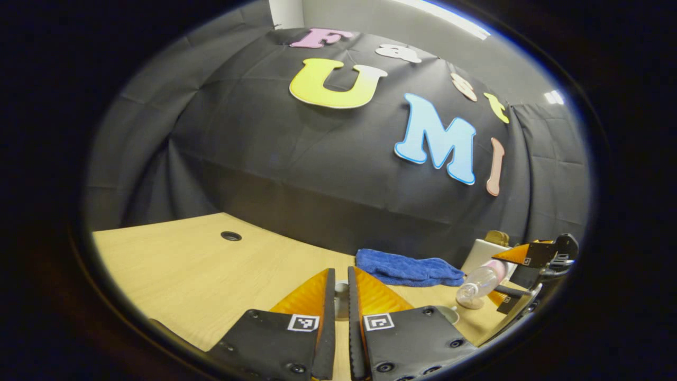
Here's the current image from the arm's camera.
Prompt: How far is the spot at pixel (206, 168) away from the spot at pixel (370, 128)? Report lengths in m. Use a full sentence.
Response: The segment joining the spot at pixel (206, 168) and the spot at pixel (370, 128) has a length of 0.596 m.

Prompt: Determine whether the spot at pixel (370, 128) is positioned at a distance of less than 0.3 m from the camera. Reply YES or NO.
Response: NO.

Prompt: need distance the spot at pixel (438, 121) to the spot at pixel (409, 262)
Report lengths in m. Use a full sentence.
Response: The spot at pixel (438, 121) and the spot at pixel (409, 262) sit about 0.597 m from each other.

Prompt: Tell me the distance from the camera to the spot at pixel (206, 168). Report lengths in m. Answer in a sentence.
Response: The camera's distance to the spot at pixel (206, 168) comes out to 0.462 m.

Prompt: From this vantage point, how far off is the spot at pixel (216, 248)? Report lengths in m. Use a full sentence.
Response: The z-distance from the camera to the spot at pixel (216, 248) is 0.272 m.

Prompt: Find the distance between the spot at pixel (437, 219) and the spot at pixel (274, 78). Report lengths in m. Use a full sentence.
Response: The straight-line distance between the spot at pixel (437, 219) and the spot at pixel (274, 78) is 0.857 m.

